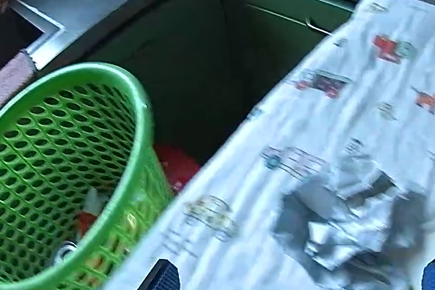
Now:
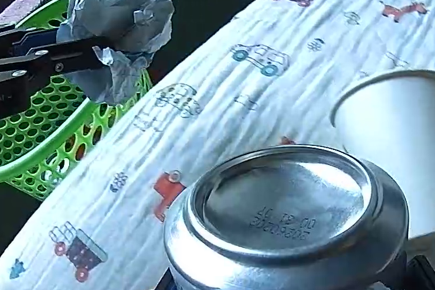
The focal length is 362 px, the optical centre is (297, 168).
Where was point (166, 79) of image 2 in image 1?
[192, 189]
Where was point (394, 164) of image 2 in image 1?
out of view
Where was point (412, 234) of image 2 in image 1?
out of view
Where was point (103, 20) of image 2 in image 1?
moved
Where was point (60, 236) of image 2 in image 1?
out of view
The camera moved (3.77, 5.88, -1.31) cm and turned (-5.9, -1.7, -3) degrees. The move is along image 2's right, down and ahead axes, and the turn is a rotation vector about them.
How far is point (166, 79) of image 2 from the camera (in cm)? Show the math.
Same point in image 1: (192, 189)
Lens distortion: too large to triangulate
Depth by eye ≈ 28.1 cm
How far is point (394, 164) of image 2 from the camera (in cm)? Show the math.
Same point in image 1: out of view, so can't triangulate
Depth by eye ≈ 16.9 cm
